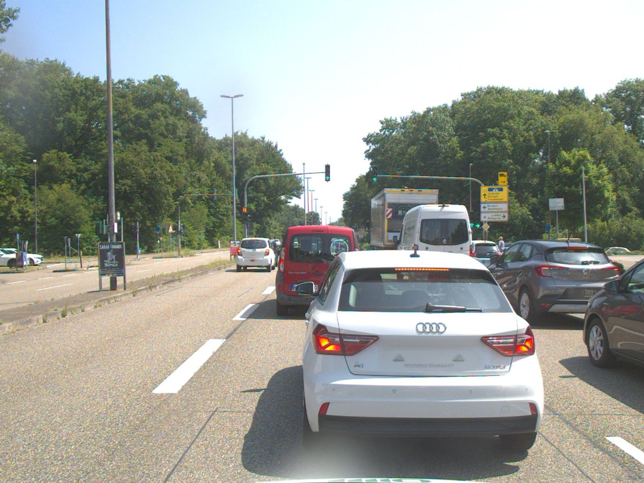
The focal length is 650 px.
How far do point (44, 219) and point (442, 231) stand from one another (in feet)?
209

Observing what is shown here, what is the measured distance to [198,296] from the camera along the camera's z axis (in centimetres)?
1737

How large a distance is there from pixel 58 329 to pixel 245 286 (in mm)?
10313

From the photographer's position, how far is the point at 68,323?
1163 centimetres

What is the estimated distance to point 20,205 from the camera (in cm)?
7747

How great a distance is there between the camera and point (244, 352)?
8757 mm

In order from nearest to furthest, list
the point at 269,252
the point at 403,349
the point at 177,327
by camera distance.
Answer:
1. the point at 403,349
2. the point at 177,327
3. the point at 269,252

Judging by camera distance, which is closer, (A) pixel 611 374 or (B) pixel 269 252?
(A) pixel 611 374

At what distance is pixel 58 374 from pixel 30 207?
74832 millimetres

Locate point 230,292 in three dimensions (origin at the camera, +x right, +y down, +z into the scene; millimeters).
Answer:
(-2628, 1407, 18852)

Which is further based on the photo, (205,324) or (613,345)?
(205,324)

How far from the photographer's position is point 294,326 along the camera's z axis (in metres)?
11.6

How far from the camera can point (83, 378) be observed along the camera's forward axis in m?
7.20

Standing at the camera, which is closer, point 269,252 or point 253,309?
point 253,309

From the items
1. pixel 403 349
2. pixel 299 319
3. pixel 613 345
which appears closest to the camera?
pixel 403 349

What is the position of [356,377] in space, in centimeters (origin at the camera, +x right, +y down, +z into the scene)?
(23, 85, 426)

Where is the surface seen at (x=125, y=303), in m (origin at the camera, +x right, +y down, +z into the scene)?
(-4.55, 1.38, 15.26)

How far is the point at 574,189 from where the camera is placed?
46065mm

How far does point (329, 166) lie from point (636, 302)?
40681mm

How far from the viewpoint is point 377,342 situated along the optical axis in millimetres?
4303

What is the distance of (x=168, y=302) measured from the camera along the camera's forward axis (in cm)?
1566

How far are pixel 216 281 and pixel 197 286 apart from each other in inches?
112

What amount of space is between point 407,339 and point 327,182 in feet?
142
